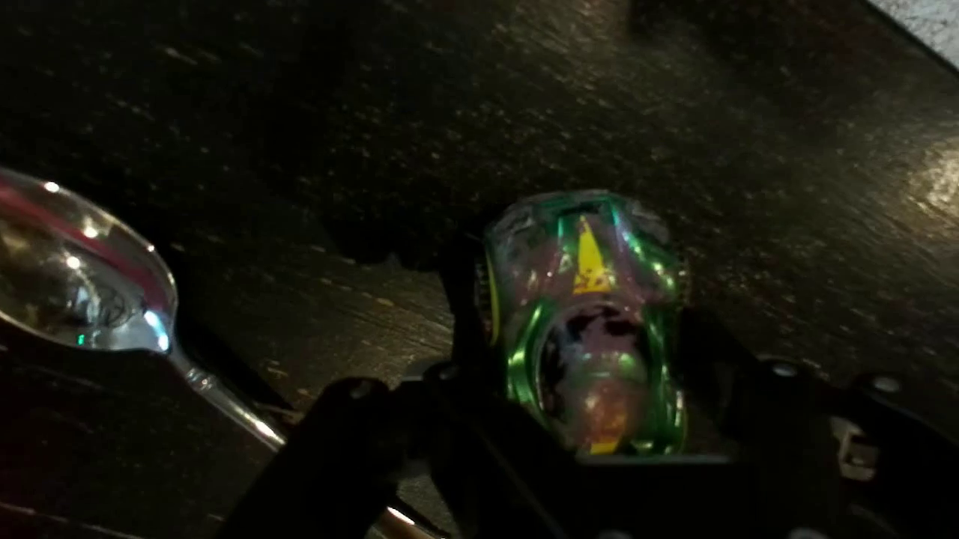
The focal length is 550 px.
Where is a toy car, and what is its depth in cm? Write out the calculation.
Pixel: (581, 272)
Opposite edges: (482, 322), (676, 322)
Size in pixels = 676 - 482 = 194 px
True size ≈ 5.1 cm
Depth = focal length * true size / size in pixels = 550 * 5.1 / 194 = 14.5 cm
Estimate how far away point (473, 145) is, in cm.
16.6
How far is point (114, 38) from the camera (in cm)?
14.5
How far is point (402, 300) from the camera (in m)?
0.178
